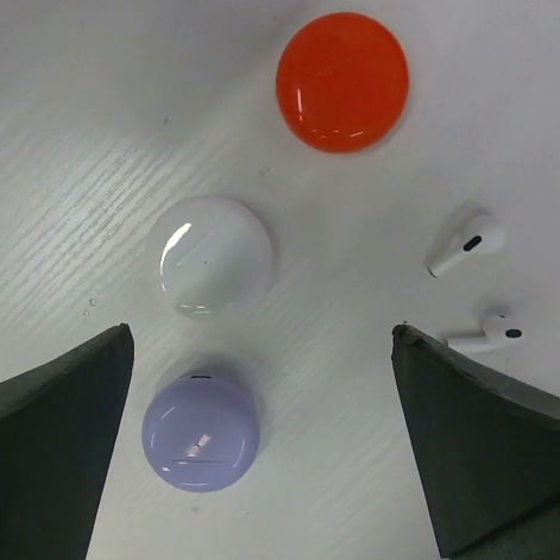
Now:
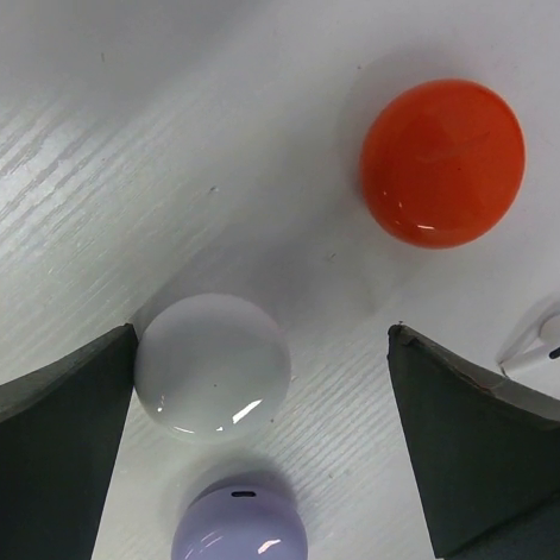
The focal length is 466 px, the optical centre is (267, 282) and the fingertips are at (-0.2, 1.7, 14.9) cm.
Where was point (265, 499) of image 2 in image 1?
[219, 383]
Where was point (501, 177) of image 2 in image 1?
[388, 82]
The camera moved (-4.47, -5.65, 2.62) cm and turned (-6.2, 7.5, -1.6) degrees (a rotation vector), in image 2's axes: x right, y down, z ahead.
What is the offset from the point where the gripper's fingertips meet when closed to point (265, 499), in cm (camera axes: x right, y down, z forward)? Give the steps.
Same point in image 1: (219, 383)
Lens distortion: small
Corrected for the turn = (219, 383) rotated by (6.2, -7.5, 1.6) degrees = (155, 331)
Disparity in y = 331 − 499 = -168 px
Pixels from centre = 331 − 282 = 49 px
Depth = (focal length × move down − pixels from centre × move ahead) ÷ disparity = (466 × (-5.65) − 49 × 2.62) ÷ (-168) = (-2632.9 − 128.38) ÷ (-168) = -2761.28 ÷ (-168) = 16.4 cm
Right of the camera = (x − centre x) × depth ÷ focal length = (265 − 267) × 16.4 ÷ 466 = -0.1 cm
Down from the camera = (y − centre y) × depth ÷ focal length = (499 − 282) × 16.4 ÷ 466 = 7.6 cm
From the fingertips = (right, down, depth) − fingertips = (-0.1, 7.6, 16.4) − (-0.2, 1.7, 14.9) = (0.1, 5.9, 1.5) cm
Between the fingers? no
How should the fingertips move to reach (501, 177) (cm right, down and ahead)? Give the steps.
Same point in image 1: (388, 82)
Lens distortion: small
Corrected for the turn = (388, 82) rotated by (6.2, -7.5, 1.6) degrees = (336, 28)
Disparity in x = 336 − 501 = -165 px
Pixels from centre = 336 − 267 = 69 px
Depth = (focal length × move right − pixels from centre × move ahead) ÷ disparity = (466 × (-4.47) − 69 × 2.62) ÷ (-165) = (-2083.02 − 180.78) ÷ (-165) = -2263.8 ÷ (-165) = 13.7 cm
Right of the camera = (x − centre x) × depth ÷ focal length = (501 − 267) × 13.7 ÷ 466 = 6.9 cm
Down from the camera = (y − centre y) × depth ÷ focal length = (177 − 282) × 13.7 ÷ 466 = -3.1 cm
From the fingertips = (right, down, depth) − fingertips = (6.9, -3.1, 13.7) − (-0.2, 1.7, 14.9) = (7.1, -4.8, -1.2) cm
Between the fingers? no
